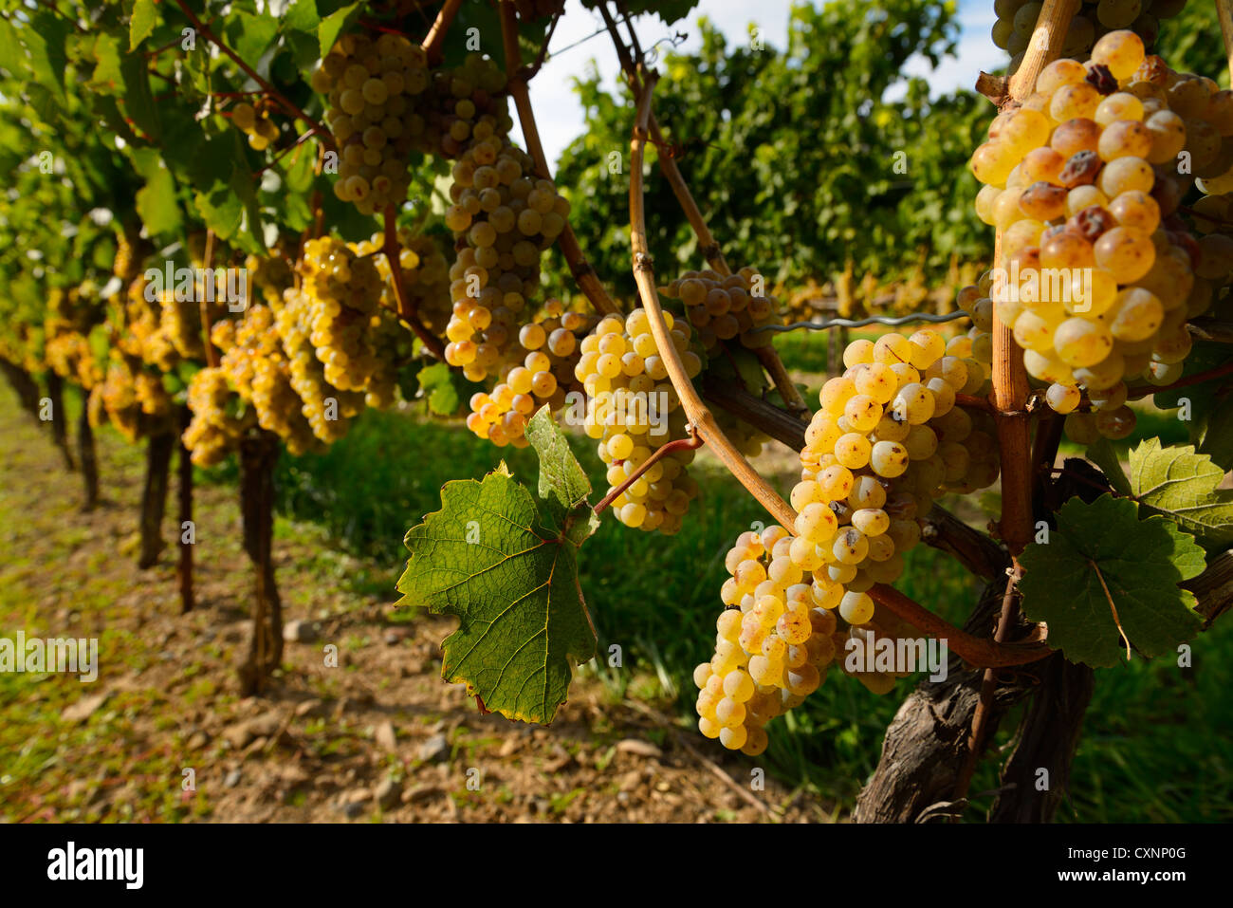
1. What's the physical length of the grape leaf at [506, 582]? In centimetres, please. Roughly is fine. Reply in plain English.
Around 13cm, longest side.
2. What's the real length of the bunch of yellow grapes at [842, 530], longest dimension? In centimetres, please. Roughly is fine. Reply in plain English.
Somewhere around 18cm.
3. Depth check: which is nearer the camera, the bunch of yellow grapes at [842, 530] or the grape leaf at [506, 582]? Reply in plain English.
the bunch of yellow grapes
